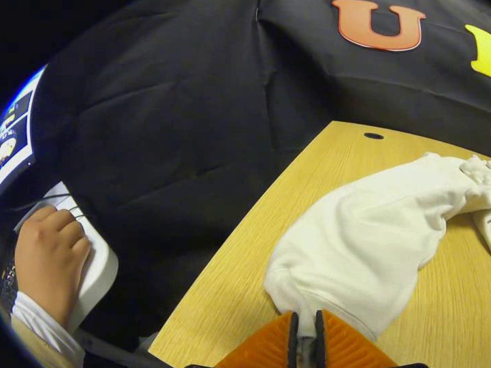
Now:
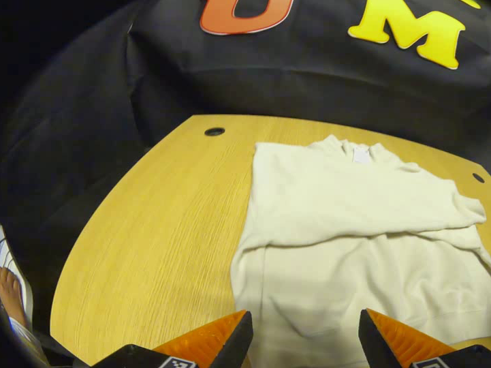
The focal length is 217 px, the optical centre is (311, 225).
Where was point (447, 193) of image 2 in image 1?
out of view
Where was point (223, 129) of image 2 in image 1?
[379, 135]
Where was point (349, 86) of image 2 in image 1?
[475, 115]
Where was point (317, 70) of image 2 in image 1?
[450, 97]
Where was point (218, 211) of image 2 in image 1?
hidden
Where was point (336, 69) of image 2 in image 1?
[465, 98]
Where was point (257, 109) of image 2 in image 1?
[399, 124]
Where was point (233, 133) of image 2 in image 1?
[392, 139]
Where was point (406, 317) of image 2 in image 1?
out of view
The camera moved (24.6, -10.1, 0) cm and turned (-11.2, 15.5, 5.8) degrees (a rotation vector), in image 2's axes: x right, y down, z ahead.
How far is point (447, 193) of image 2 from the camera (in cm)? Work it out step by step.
Same point in image 1: out of view, so can't triangulate
Estimated depth ≈ 41.4 cm
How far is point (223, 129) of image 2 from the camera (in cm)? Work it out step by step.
Same point in image 1: (379, 135)
Lens distortion: too large to triangulate
Estimated depth ≈ 48.0 cm
